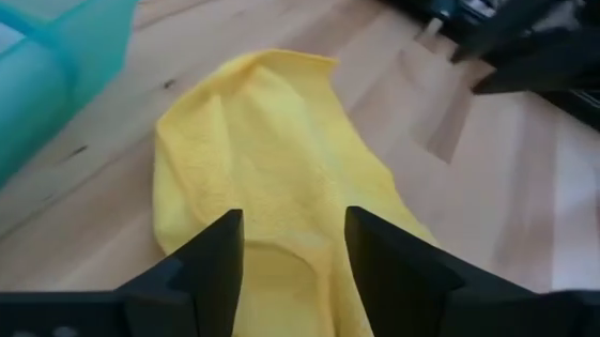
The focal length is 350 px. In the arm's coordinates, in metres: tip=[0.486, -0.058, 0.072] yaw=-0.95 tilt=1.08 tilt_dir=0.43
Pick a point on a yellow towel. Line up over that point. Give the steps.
Yellow towel: pixel (263, 153)
Going straight down, the gripper lands at: (232, 296)
Gap right in the picture ≈ 0.015 m
Gap up in the picture ≈ 0.089 m
Picture right, in the arm's axes = (cos(yaw), sin(yaw)) = (cos(-0.95), sin(-0.95)) = (0.582, -0.813)
Picture up, in the arm's axes = (-sin(yaw), cos(yaw)) = (0.813, 0.582)
Move = gap right × picture right + gap up × picture up = 0.015 × (0.582, -0.813) + 0.089 × (0.813, 0.582) = (0.081, 0.040) m
New position = tip + move = (0.486, -0.058) + (0.081, 0.040) = (0.567, -0.018) m
Distance to move = √(0.081² + 0.040²) = 0.090 m
Lined up already (within 0.02 m)? 0.090 ≥ 0.02, so no
